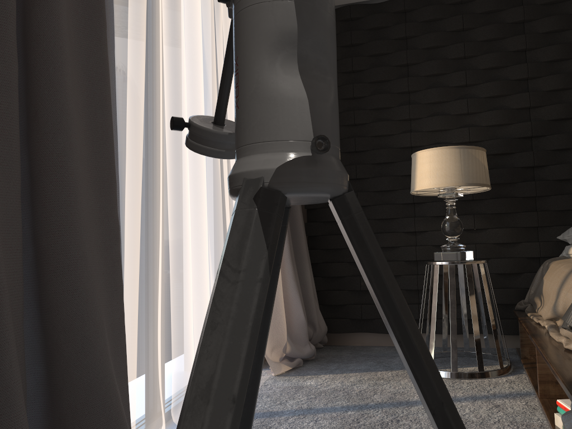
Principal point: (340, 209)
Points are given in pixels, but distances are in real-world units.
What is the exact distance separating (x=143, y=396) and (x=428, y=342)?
6.26ft

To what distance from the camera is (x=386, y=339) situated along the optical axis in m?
3.48

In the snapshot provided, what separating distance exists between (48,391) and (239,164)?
0.74 m

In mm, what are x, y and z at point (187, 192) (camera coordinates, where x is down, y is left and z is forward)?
(-60, 532, 1714)

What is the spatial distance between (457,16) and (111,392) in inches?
130

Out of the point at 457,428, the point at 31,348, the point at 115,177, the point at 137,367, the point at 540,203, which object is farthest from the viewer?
the point at 540,203

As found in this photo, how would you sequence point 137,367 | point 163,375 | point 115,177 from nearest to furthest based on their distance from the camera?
point 115,177, point 137,367, point 163,375

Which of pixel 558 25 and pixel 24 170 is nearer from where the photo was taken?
pixel 24 170

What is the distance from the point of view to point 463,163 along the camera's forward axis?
2.69 meters

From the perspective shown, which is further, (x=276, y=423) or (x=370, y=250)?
(x=276, y=423)

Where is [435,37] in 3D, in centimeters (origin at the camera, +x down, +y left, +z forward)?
(-121, -67, 345)

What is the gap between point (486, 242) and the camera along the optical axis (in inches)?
130

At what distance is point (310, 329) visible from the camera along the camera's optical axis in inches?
129

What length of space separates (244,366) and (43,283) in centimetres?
71

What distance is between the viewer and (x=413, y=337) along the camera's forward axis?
1.31 feet

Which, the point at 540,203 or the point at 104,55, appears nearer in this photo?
the point at 104,55

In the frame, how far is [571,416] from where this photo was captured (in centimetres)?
119

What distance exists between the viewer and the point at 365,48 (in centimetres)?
360

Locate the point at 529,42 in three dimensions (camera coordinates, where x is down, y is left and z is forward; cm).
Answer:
(-112, -127, 329)

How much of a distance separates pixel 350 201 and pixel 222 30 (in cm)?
210

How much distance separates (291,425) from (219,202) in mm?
950

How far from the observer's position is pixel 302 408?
7.11ft

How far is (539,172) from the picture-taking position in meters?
3.26
